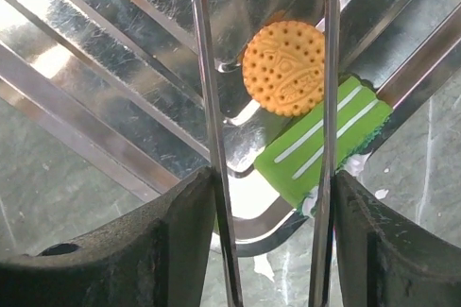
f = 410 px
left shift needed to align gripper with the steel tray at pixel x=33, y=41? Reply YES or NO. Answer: YES
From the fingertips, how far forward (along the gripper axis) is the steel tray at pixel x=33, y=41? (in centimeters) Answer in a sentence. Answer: Only counting the approach direction, the steel tray at pixel x=33, y=41 is forward of the fingertip plane by 9.1 centimetres.
